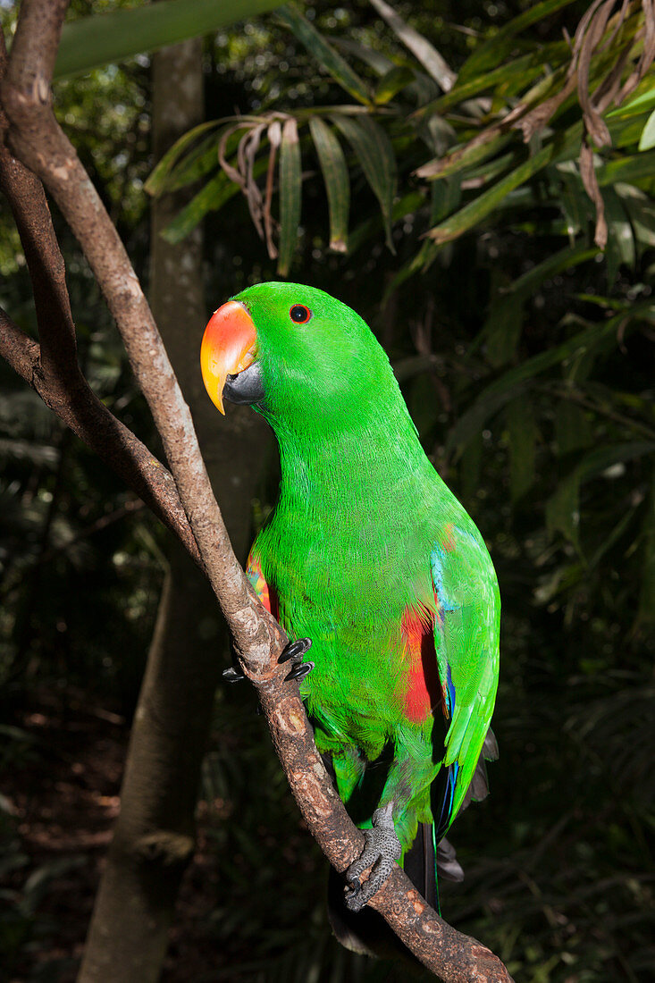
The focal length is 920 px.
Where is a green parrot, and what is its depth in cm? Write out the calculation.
Position in the image: (363, 573)
Edge pixels: (289, 283), (432, 903)
Apparent size = sqrt((432 - 289)^2 + (903 - 283)^2) = 636 px
Real size: about 27.0 cm
Depth = focal length * real size / apparent size = 920 * 27.0 / 636 = 39.1 cm
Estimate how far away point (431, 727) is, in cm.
42.1
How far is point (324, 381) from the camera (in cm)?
37.9
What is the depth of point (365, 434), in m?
0.385
